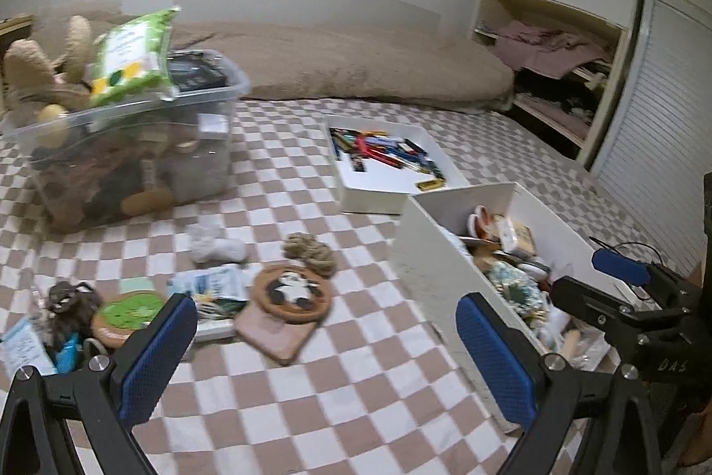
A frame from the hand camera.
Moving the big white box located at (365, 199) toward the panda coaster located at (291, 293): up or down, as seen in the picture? down
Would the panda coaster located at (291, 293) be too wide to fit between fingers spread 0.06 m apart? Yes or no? yes
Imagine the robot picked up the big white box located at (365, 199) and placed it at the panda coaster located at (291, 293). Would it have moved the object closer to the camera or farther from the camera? closer
